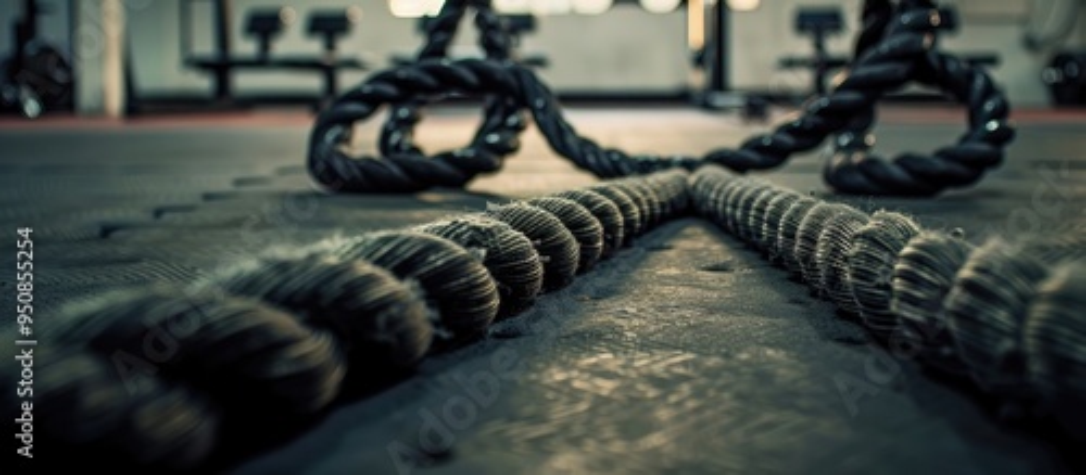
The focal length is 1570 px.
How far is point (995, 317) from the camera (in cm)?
79.8
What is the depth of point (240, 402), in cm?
77.5
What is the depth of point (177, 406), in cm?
73.4
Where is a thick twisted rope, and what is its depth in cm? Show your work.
Location: (313, 322)
Endpoints: (40, 413), (685, 198)
Size in pixels = sqrt((685 - 40)**2 + (413 - 198)**2) = 680 px
Real size ~ 35.0 cm
Distance = focal length * real size / size in pixels = 1570 * 35.0 / 680 = 80.8 cm
